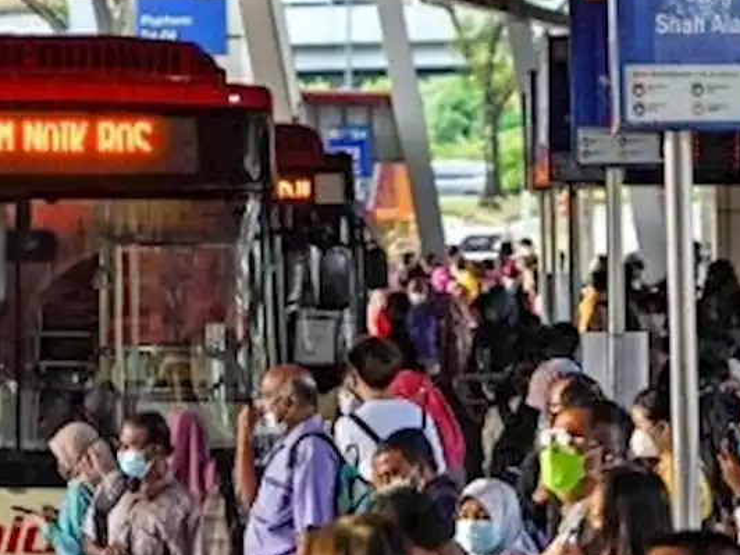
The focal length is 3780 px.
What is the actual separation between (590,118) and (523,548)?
10.0m

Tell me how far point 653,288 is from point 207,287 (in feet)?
60.2

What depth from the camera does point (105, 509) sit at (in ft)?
47.5

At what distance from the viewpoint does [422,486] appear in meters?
11.6

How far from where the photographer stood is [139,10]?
70.5 m

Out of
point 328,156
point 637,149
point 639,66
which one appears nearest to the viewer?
point 639,66

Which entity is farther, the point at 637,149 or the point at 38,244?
the point at 637,149

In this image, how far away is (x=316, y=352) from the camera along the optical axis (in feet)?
65.9

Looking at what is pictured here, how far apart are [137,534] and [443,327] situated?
2216 centimetres

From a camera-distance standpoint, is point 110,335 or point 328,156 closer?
point 110,335

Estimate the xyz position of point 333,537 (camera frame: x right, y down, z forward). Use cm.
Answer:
(-8, 56, 815)

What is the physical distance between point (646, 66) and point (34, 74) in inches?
190

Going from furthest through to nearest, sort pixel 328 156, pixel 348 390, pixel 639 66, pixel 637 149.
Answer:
1. pixel 328 156
2. pixel 637 149
3. pixel 348 390
4. pixel 639 66

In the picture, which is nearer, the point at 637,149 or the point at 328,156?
the point at 637,149

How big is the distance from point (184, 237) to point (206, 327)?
0.41 meters

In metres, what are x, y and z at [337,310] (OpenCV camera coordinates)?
(-0.19, 0.19, 21.76)

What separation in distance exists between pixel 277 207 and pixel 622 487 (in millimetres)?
7483

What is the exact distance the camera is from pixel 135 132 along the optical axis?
657 inches

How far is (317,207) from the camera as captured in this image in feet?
95.8

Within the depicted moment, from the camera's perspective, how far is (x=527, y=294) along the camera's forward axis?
167ft

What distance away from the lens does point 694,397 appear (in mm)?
12386

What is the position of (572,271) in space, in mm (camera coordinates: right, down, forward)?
(2105, -59, 39336)

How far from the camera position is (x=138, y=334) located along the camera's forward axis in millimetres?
16537
